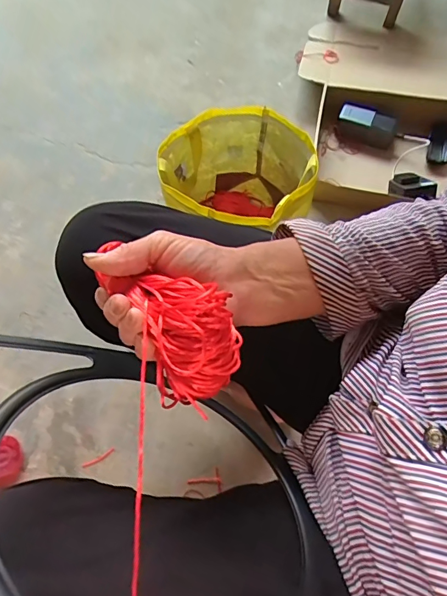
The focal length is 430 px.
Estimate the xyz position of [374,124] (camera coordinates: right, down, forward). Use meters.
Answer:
(0.318, -0.367, 0.905)

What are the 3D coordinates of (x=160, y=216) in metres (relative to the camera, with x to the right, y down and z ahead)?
(-0.064, -0.083, 0.438)

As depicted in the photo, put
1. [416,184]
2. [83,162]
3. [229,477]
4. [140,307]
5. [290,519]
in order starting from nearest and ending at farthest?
[140,307] → [290,519] → [229,477] → [416,184] → [83,162]

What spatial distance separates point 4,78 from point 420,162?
1.025 metres

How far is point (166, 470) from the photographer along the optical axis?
2.408ft

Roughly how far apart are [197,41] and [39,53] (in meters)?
0.399

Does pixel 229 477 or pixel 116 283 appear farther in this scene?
pixel 229 477

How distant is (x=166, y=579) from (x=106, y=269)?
0.240 meters

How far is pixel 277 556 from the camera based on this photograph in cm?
34.0

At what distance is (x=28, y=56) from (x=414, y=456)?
1.235m

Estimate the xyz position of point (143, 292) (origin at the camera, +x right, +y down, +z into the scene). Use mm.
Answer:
(-60, -4, 324)

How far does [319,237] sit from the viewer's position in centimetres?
34.9

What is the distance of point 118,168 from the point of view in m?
0.982

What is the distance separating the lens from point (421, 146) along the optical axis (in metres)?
0.857

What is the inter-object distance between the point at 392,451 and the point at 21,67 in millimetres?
1225

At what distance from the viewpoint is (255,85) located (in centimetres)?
104.5

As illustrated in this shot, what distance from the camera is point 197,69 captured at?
1.055m

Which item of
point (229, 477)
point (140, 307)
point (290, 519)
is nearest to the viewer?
point (140, 307)

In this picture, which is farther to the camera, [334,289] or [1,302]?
[1,302]

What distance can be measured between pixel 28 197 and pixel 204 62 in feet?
1.746

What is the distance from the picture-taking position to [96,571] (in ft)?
1.042

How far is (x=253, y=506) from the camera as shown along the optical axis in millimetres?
405

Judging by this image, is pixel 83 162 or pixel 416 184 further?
pixel 83 162
